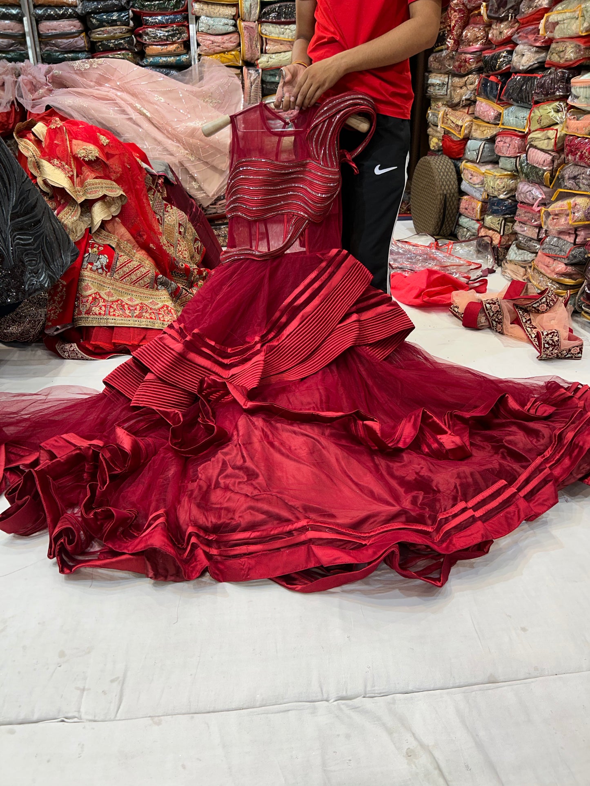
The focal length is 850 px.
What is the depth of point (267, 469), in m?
1.824
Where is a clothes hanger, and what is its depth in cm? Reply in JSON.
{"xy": [225, 121], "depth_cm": 206.6}
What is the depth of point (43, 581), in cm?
170.2
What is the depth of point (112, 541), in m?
1.694
